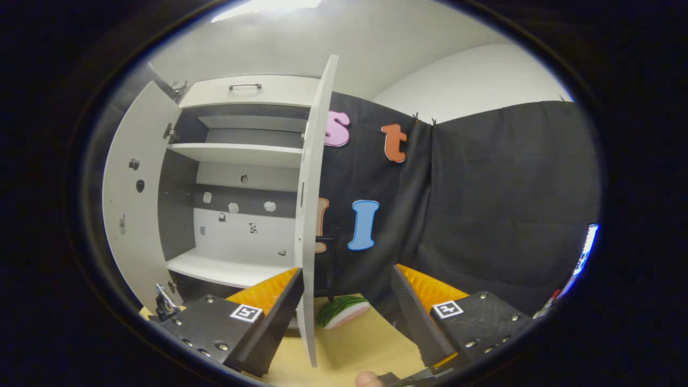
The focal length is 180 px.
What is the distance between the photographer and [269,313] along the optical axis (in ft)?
0.236

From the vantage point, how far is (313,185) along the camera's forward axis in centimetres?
19.3

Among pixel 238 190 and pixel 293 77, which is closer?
pixel 293 77

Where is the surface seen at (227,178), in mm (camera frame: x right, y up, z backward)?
(-499, 90, -607)

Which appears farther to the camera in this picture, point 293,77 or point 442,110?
point 442,110

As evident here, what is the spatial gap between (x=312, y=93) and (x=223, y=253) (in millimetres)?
797

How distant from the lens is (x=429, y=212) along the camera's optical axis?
0.946 m

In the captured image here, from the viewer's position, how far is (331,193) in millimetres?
832

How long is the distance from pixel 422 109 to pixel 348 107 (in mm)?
860

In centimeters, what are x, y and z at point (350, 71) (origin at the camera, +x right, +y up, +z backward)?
(6.9, 171.4, -155.2)

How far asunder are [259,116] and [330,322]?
1.209 metres

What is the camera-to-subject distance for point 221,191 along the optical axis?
1.968ft

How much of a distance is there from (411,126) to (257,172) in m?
0.971

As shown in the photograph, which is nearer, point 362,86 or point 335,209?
point 335,209

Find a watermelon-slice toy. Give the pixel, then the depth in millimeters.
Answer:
(341, 312), 838 millimeters

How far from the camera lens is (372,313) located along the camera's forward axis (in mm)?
917

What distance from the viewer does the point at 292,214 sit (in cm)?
69.9

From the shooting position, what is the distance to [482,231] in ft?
2.054
